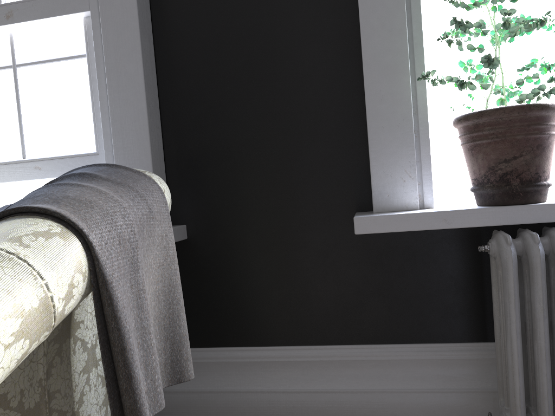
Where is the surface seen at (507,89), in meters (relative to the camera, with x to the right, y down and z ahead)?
(0.90, -0.50, 1.89)

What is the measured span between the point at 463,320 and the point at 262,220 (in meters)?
0.96

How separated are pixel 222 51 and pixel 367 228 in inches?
41.1

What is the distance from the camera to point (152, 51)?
2187 millimetres

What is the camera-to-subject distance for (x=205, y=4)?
7.06ft

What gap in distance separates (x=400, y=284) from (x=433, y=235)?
25 centimetres

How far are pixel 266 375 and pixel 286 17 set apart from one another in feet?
5.23

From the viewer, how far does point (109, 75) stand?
83.1 inches

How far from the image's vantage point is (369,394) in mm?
2096

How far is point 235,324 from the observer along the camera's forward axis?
7.30 feet

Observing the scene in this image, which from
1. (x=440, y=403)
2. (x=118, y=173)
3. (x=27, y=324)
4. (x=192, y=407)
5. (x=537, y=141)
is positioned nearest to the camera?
(x=27, y=324)

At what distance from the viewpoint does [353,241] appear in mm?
2098

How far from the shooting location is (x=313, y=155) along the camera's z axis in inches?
82.9

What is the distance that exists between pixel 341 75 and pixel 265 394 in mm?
1456

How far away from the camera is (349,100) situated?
2.06 metres

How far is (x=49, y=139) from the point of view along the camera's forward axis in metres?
2.31

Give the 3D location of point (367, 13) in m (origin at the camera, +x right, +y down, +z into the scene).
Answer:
(0.36, -0.80, 1.89)

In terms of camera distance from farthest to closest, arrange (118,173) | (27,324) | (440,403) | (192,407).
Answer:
(192,407)
(440,403)
(118,173)
(27,324)

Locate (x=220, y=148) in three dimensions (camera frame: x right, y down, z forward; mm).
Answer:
(-257, -313, 2184)

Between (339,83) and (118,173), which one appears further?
(339,83)

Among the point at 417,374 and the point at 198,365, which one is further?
the point at 198,365

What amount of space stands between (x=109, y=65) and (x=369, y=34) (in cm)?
112

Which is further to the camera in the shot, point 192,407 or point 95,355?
point 192,407
